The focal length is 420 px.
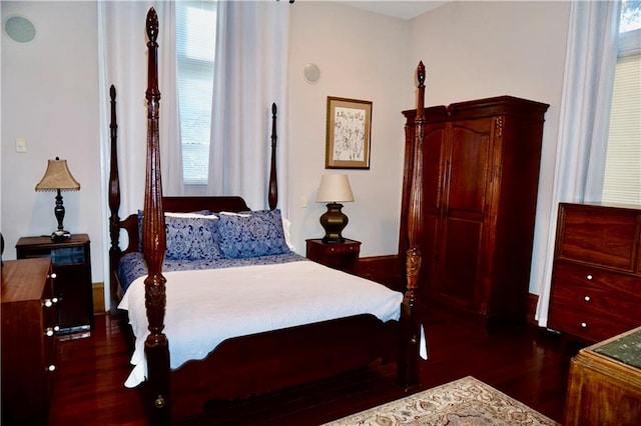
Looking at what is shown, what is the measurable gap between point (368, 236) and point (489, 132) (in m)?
1.94

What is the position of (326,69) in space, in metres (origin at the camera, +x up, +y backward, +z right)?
(1.55, -4.52, 0.06)

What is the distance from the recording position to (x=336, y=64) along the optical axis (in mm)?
4578

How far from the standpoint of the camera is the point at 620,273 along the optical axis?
276cm

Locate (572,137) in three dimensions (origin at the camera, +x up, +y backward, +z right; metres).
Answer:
(0.61, -3.38, 2.02)

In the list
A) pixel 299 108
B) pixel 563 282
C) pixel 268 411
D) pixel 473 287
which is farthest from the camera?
pixel 299 108

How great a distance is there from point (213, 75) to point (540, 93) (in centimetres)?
294

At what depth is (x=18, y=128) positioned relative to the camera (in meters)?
3.26

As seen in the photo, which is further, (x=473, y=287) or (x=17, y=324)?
(x=473, y=287)

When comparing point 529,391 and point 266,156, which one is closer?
point 529,391

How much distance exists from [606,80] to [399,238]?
241 centimetres

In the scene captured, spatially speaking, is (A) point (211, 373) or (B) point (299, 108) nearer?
(A) point (211, 373)

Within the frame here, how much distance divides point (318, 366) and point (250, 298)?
1.74 ft

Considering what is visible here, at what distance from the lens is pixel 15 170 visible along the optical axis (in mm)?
3273

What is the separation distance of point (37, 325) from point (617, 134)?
13.2 feet

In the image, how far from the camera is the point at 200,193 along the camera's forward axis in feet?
13.1

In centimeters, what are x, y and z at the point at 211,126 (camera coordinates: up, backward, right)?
(81, -395, -102)

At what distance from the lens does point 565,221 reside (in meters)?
3.08

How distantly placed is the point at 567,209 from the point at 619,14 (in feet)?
5.07

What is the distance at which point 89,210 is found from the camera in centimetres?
356

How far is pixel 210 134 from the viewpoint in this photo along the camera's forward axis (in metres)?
3.96

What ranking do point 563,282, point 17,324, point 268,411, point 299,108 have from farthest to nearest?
point 299,108, point 563,282, point 268,411, point 17,324

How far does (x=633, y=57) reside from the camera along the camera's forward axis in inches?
126
